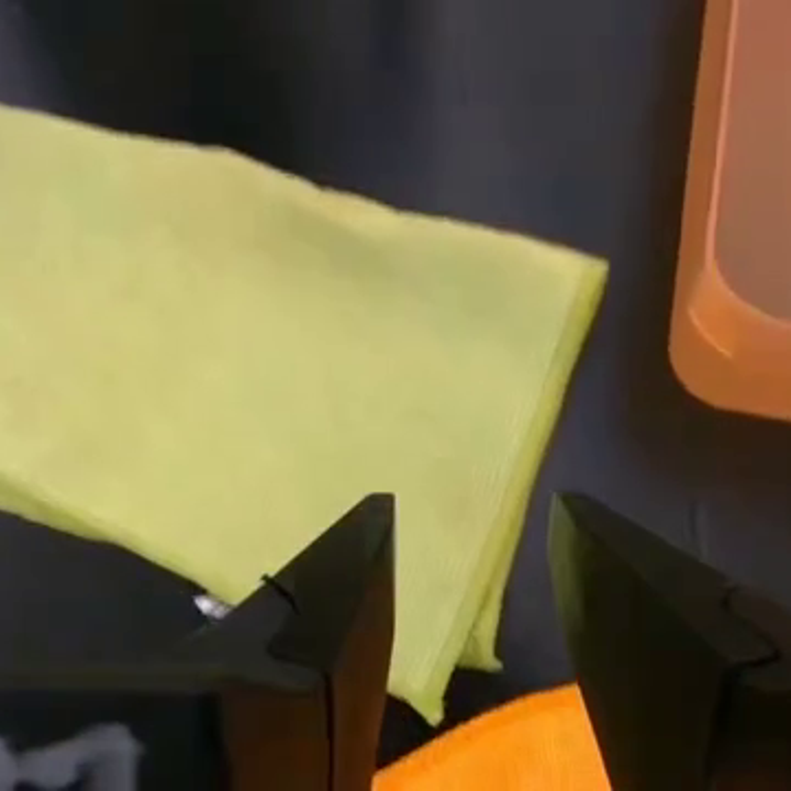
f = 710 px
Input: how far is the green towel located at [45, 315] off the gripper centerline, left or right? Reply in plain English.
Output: Roughly 0.137 m to the left.
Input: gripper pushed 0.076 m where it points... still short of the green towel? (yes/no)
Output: Yes
